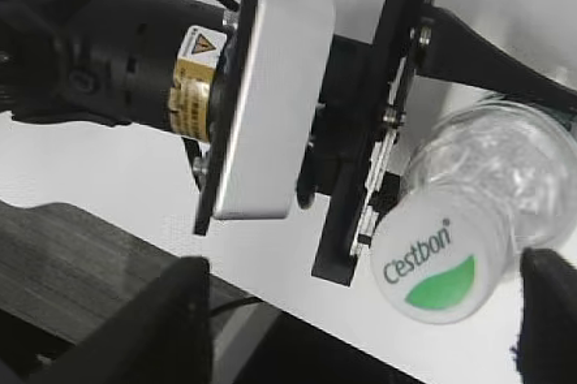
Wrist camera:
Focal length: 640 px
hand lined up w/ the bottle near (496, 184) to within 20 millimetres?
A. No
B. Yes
A.
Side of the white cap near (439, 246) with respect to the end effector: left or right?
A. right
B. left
A.
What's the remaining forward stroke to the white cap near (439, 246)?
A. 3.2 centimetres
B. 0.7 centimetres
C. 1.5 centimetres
A.
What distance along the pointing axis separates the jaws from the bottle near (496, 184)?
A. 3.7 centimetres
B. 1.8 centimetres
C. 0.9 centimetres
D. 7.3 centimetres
D.
